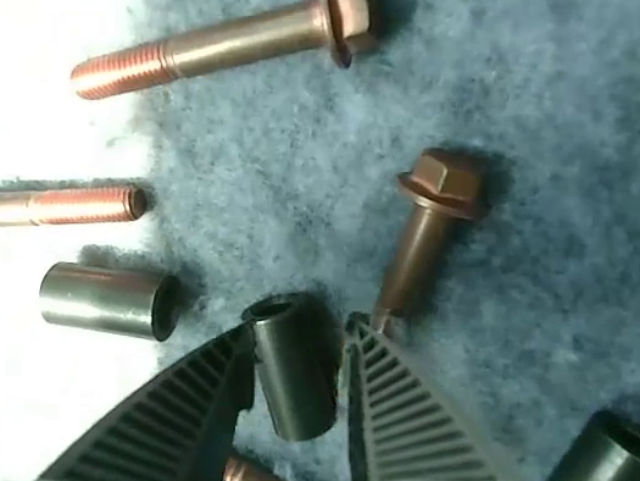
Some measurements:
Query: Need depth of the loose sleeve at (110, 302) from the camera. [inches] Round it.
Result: 6 in.
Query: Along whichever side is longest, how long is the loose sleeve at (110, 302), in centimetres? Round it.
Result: 4 cm.
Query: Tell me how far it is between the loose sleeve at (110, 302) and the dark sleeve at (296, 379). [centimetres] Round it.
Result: 5 cm.
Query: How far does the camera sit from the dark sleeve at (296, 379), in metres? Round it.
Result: 0.14 m.
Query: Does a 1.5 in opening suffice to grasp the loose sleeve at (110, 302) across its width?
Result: Yes.
